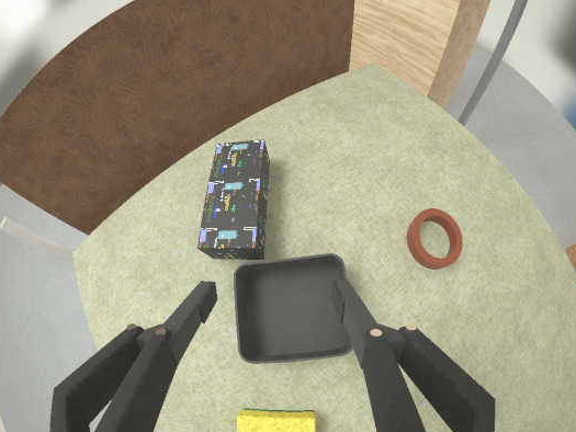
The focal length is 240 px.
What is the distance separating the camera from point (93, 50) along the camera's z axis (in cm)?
25.7

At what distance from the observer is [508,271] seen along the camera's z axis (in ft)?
1.034

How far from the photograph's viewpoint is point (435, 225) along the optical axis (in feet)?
1.223

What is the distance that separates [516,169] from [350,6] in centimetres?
176.7

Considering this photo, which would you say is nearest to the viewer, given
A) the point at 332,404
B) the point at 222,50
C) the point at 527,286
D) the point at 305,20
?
the point at 332,404

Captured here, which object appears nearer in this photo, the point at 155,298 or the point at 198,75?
the point at 155,298

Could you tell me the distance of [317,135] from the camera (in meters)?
0.477

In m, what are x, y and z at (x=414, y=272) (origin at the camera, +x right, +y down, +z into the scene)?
(0.208, 0.091, 0.343)

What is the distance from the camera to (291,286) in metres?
0.352

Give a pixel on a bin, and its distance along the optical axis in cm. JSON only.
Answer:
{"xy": [289, 309], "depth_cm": 33.8}

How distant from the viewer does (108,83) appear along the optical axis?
0.329 metres

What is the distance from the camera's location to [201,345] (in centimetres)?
32.4

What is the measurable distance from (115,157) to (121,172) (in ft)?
0.175

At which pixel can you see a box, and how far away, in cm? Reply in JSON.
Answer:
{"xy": [236, 202], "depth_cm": 35.0}

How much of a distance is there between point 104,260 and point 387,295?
562 mm

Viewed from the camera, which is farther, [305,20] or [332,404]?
[305,20]

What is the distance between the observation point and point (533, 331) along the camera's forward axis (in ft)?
0.824

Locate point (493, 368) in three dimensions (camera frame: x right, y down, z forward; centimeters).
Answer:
(37.1, 27.1, 24.6)

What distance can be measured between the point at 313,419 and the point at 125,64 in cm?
68.9
